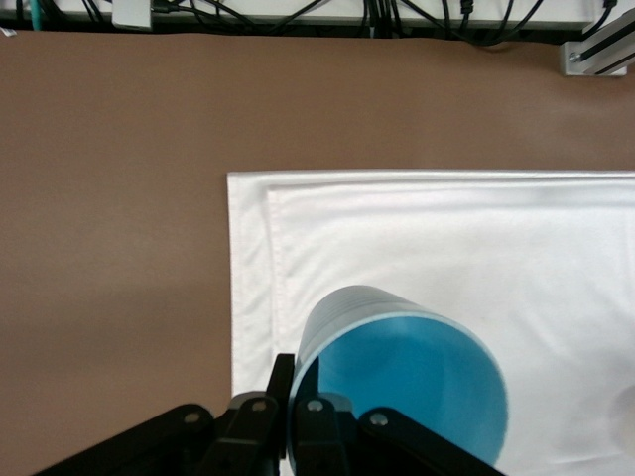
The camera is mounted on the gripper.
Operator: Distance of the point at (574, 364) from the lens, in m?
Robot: Approx. 0.459 m
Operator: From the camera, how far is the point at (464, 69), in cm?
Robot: Approx. 45.2 cm
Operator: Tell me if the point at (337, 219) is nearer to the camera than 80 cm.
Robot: Yes
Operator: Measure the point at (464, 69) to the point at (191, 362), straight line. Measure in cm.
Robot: Approx. 45.5 cm
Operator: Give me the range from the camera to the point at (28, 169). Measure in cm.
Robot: Approx. 39.4 cm
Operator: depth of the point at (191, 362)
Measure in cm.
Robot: Approx. 40.9 cm
